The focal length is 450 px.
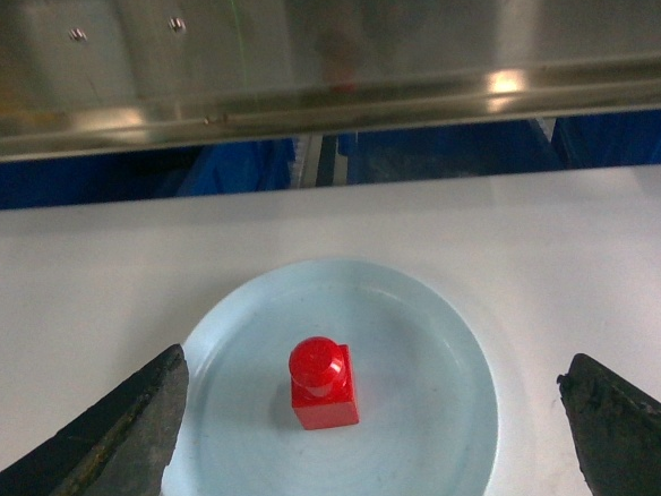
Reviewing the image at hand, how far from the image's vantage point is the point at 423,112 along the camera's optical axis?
0.303 m

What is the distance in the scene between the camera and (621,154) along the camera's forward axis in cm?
62.1

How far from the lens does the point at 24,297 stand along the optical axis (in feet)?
1.163

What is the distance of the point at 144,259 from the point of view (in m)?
0.365

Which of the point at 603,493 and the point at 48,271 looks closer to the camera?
the point at 603,493

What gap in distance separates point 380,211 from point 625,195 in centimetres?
18.9

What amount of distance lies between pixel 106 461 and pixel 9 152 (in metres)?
0.354

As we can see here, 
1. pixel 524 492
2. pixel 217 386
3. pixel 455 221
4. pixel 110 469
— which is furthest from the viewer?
pixel 455 221

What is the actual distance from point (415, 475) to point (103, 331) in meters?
0.234

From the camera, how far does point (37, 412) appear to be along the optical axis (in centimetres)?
28.9

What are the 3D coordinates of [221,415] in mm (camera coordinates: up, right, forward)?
(-99, -65, 267)

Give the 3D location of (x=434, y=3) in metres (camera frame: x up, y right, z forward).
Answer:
(0.130, 0.055, 0.243)

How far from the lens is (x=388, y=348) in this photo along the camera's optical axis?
28.3cm

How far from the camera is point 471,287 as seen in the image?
311 mm

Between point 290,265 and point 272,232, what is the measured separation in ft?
0.207

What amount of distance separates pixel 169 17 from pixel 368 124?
135 millimetres

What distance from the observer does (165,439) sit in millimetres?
88

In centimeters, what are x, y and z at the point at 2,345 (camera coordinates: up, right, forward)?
(-7.1, -23.7, 32.6)

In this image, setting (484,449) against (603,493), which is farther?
(484,449)

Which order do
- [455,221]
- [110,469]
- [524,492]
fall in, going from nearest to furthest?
[110,469]
[524,492]
[455,221]

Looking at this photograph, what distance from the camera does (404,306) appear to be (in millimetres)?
299

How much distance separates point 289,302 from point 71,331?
16.2 centimetres
